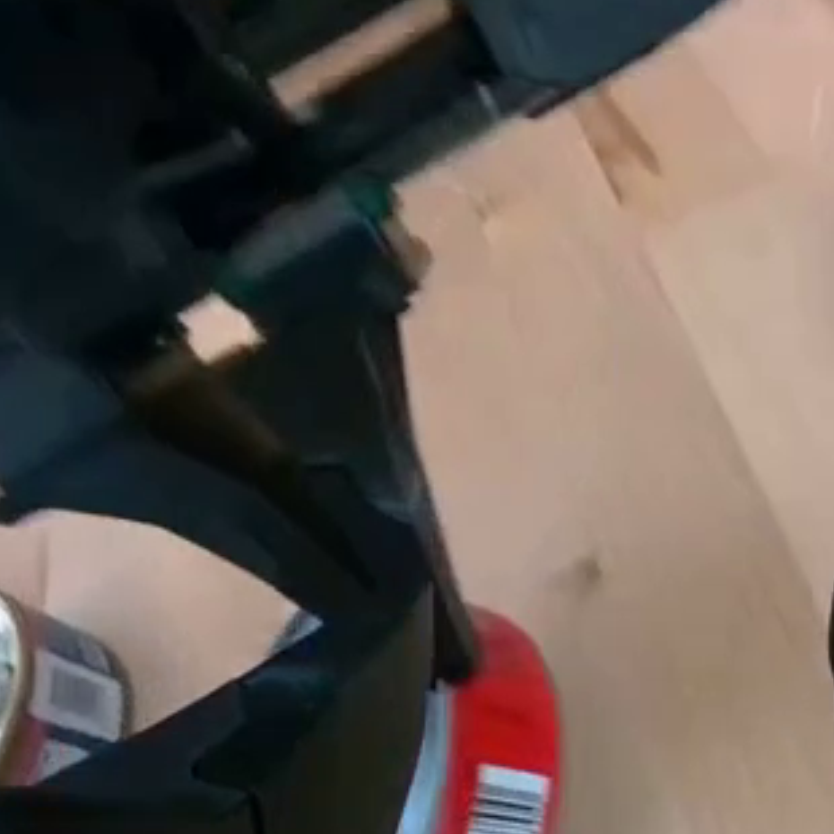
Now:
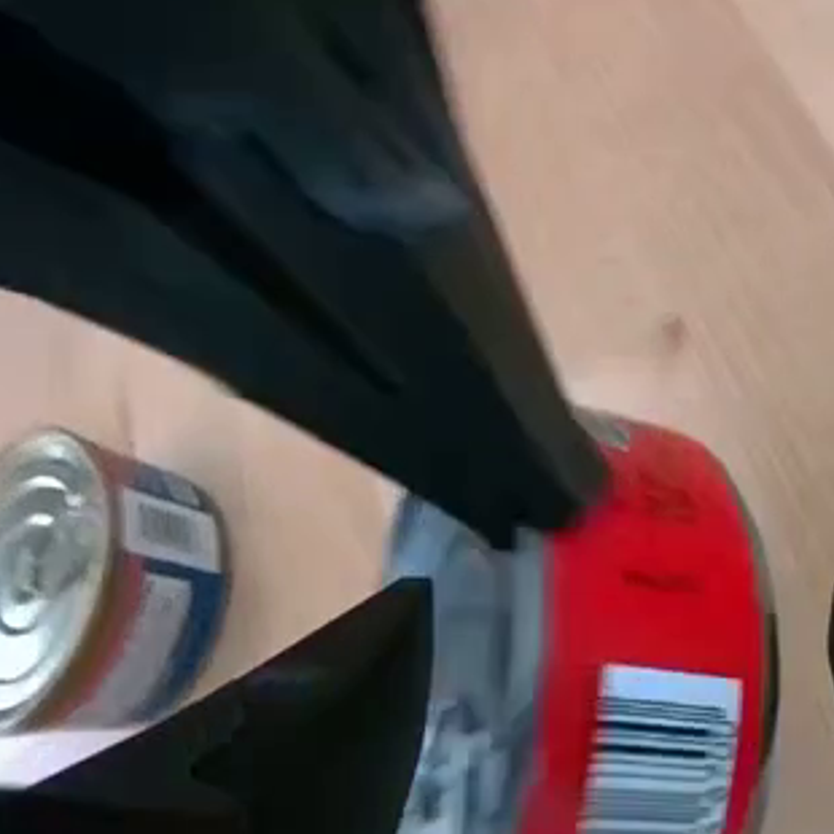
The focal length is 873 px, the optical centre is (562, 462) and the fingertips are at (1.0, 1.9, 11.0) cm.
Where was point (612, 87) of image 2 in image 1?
[556, 344]
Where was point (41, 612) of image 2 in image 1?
out of view
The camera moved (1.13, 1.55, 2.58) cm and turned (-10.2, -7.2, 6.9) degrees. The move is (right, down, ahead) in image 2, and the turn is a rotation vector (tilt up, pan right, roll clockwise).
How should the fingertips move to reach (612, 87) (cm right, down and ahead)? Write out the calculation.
In image 1: (556, 344)
Lens distortion: small
With the camera's turn undone = (556, 344) rotated by (10.2, 7.2, -6.9) degrees = (644, 174)
Parallax in y = 174 − 87 = 87 px
Pixels from centre = 174 − 462 = -288 px
Depth = (focal length × move down − pixels from centre × move ahead) ÷ parallax = (873 × 1.55 − (-288) × 2.58) ÷ 87 = (1353.15 − (-743.04)) ÷ 87 = 2096.19 ÷ 87 = 24.1 cm
Right of the camera = (x − centre x) × depth ÷ focal length = (612 − 562) × 24.1 ÷ 873 = 1.4 cm
Down from the camera = (y − centre y) × depth ÷ focal length = (87 − 462) × 24.1 ÷ 873 = -10.4 cm
From the fingertips = (right, down, depth) − fingertips = (1.4, -10.4, 24.1) − (1.0, 1.9, 11.0) = (0.4, -12.3, 13.1) cm
Would closing now pinch that exact spot? no
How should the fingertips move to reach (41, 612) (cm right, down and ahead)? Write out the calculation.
In image 1: out of view, so can't triangulate
Depth ≈ 23.1 cm
Right of the camera = (x − centre x) × depth ÷ focal length = (41 − 562) × 23.1 ÷ 873 = -13.8 cm
Down from the camera = (y − centre y) × depth ÷ focal length = (612 − 462) × 23.1 ÷ 873 = 4.0 cm
From the fingertips = (right, down, depth) − fingertips = (-13.8, 4.0, 23.1) − (1.0, 1.9, 11.0) = (-14.8, 2.1, 12.1) cm
Would closing now pinch that exact spot? no
